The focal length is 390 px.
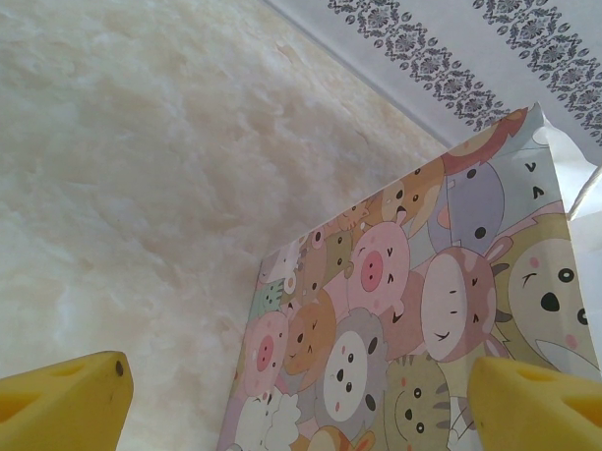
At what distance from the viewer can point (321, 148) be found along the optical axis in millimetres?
503

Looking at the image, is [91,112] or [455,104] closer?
[91,112]

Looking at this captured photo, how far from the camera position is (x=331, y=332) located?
25.0cm

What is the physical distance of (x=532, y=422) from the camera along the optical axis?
7.0 centimetres

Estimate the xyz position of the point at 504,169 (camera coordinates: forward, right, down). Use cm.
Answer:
(18.4, 9.7, -2.7)

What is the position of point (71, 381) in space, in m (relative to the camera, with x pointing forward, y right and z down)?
(0.073, -0.044, 0.030)

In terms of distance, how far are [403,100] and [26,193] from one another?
601 millimetres

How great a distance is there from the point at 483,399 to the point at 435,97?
0.680 meters

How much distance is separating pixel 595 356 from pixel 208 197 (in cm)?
32.2

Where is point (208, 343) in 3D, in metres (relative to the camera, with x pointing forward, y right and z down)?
(0.325, -0.079, 0.100)

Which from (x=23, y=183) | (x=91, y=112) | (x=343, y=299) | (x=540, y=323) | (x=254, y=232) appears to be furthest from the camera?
(x=254, y=232)

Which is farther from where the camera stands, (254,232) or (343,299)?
(254,232)

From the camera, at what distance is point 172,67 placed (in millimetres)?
407

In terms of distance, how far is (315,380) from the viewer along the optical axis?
243 mm

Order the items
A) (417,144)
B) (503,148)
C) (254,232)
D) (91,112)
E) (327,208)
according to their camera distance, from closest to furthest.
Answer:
(503,148), (91,112), (254,232), (327,208), (417,144)

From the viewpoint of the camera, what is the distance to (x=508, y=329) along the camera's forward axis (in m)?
0.150

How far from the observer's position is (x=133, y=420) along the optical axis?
0.900ft

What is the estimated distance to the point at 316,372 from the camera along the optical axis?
245 millimetres

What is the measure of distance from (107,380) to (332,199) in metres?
0.412

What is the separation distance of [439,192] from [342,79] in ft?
1.408

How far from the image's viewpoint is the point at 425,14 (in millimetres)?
564

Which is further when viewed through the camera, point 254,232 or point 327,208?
point 327,208

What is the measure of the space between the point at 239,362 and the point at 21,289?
0.173 metres
